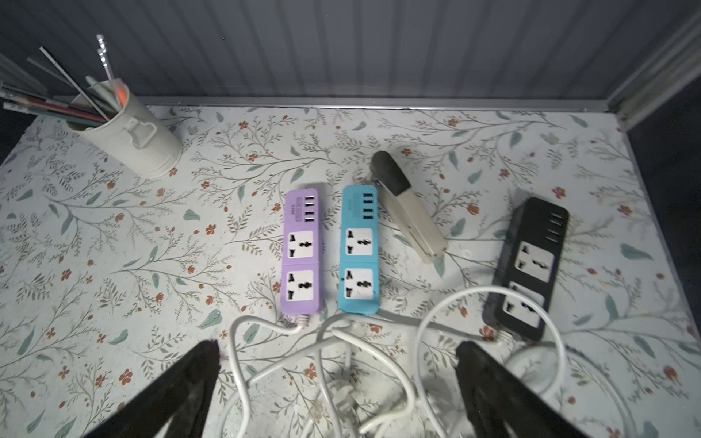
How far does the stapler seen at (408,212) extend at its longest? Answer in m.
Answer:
It's about 0.144 metres long.
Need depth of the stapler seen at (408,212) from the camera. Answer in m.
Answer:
The depth is 0.308 metres.
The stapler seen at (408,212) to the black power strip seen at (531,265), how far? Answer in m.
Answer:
Best guess: 0.148 metres.
